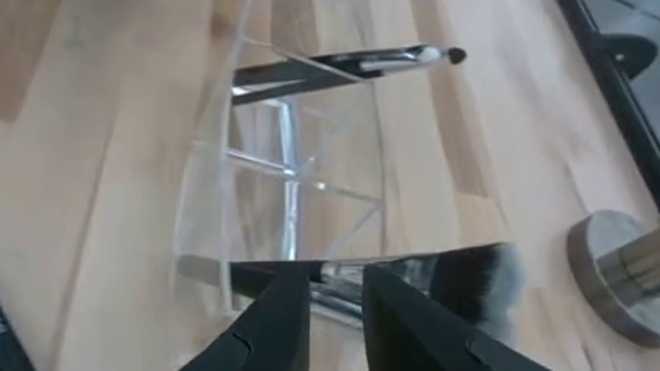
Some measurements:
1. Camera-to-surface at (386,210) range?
32.1 cm
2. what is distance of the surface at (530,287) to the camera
34.2 cm
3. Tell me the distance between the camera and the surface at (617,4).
334.3 cm
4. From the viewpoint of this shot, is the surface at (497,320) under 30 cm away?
yes
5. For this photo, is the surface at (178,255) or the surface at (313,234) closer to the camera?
the surface at (178,255)
